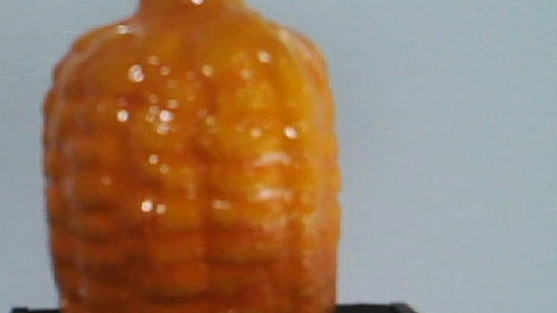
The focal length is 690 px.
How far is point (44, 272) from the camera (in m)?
0.238
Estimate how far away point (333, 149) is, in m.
0.094
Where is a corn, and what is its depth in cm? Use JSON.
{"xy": [192, 173], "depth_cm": 8.1}
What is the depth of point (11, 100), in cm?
24.3
